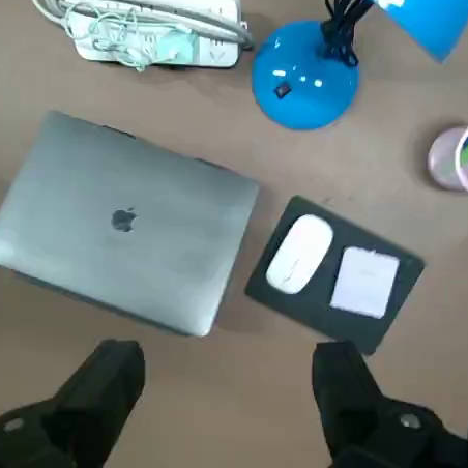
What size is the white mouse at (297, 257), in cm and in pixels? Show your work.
True span ≈ 11.4 cm
Endpoints: (278, 290), (321, 219)
Apparent span = sqrt((321 - 278)^2 + (290 - 219)^2) = 83 px
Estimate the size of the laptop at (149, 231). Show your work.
True span ≈ 30.0 cm
Endpoints: (12, 184), (233, 261)
Apparent span = sqrt((233 - 12)^2 + (261 - 184)^2) = 234 px
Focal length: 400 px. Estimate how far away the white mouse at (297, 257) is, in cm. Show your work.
Distance from the camera = focal length * true span / apparent span = 400 * 11.4 / 83 = 54.9 cm
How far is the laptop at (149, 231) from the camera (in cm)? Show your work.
Distance from the camera = focal length * true span / apparent span = 400 * 30.0 / 234 = 51.3 cm
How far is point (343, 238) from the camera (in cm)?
55.4
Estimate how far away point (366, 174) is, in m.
0.541
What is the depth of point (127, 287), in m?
0.497
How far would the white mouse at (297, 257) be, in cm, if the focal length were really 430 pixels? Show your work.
Distance from the camera = focal length * true span / apparent span = 430 * 11.4 / 83 = 59.1 cm
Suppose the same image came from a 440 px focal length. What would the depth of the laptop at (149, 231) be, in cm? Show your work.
Distance from the camera = focal length * true span / apparent span = 440 * 30.0 / 234 = 56.4 cm
